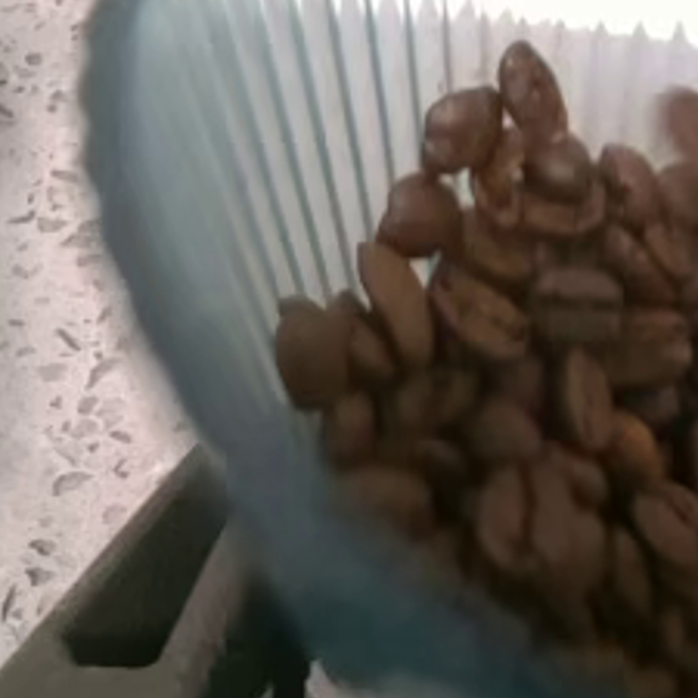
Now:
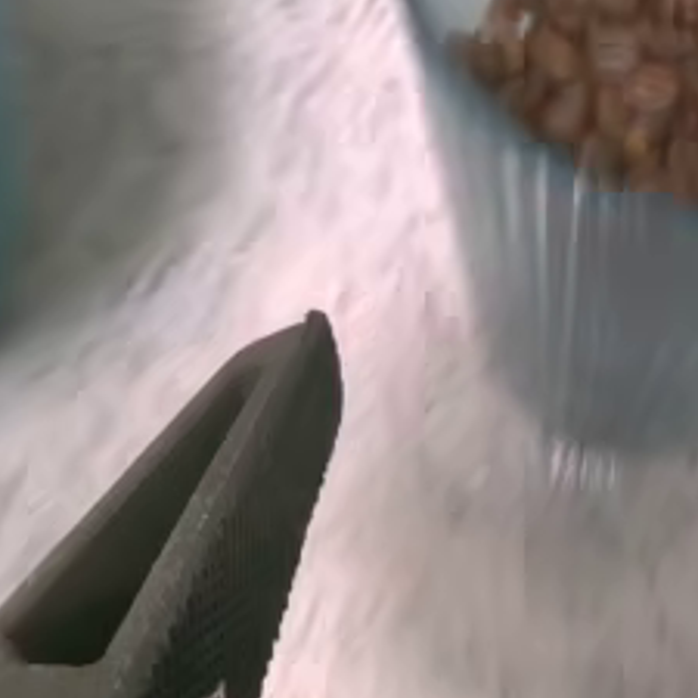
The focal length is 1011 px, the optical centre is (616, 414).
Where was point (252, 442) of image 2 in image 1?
on the gripper
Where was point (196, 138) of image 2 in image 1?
out of view
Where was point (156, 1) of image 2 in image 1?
out of view
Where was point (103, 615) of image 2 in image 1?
on the gripper
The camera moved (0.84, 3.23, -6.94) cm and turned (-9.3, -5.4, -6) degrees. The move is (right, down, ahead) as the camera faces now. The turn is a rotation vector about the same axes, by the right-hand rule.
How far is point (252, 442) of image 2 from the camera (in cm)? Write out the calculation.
In image 1: it moves with the camera, so can't triangulate
Estimated depth ~ 9.7 cm
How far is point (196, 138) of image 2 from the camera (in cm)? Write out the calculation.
In image 1: out of view, so can't triangulate
Estimated depth ~ 22.7 cm
